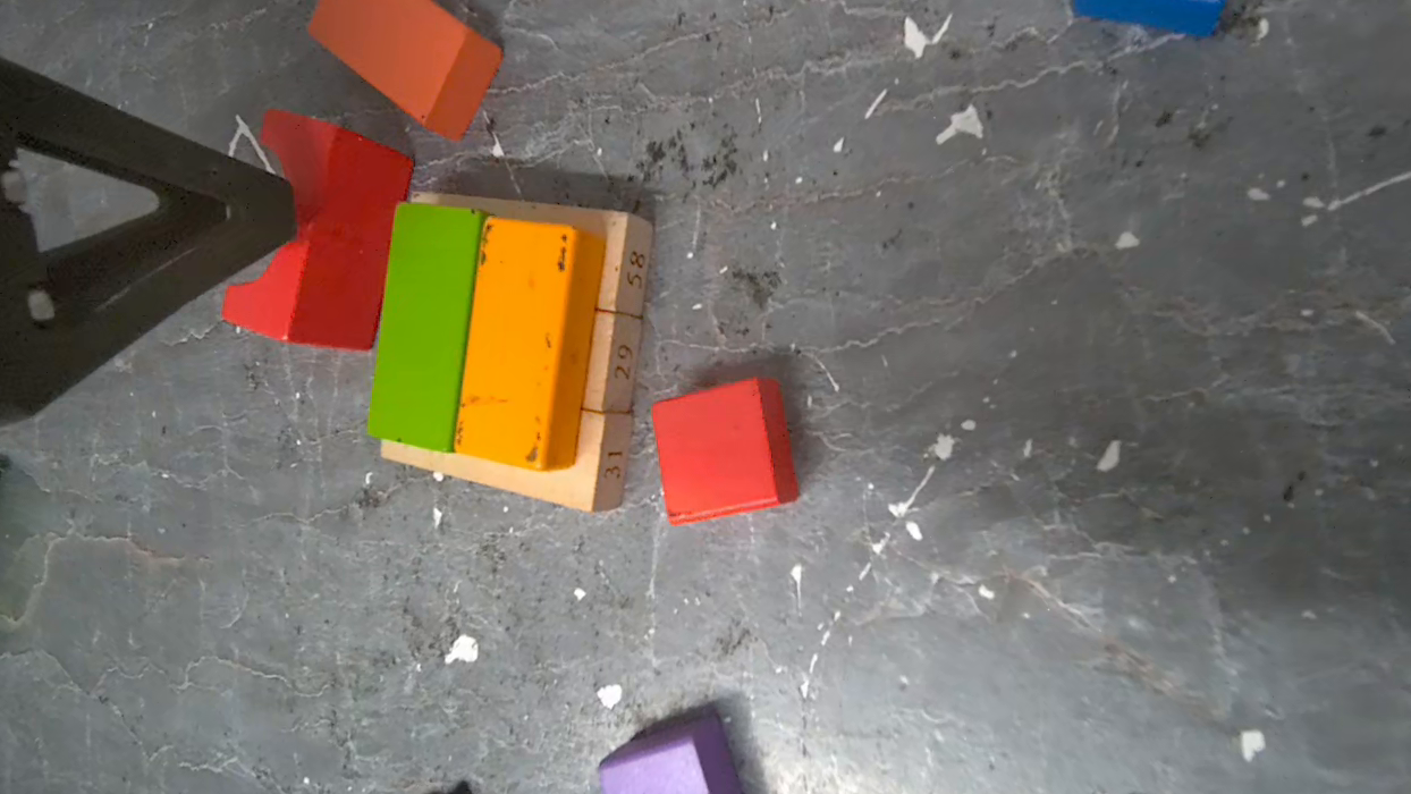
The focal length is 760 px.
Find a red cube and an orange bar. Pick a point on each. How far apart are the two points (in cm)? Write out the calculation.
Red cube: at (717, 430), depth ≈ 18.8 cm
Orange bar: at (407, 47), depth ≈ 22.4 cm
Difference across the image ≈ 14.0 cm
Depth difference = 22.4 − 18.8 = 3.6 cm
Distance = √(difference across the image² + depth difference²) = √(14.0² + 3.6²) = 14.5 cm
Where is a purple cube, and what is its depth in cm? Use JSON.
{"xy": [672, 788], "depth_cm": 18.8}
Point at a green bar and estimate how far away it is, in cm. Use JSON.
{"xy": [438, 231], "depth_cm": 20.2}
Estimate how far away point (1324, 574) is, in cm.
15.6
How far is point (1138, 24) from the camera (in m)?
0.17
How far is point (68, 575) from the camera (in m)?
0.30
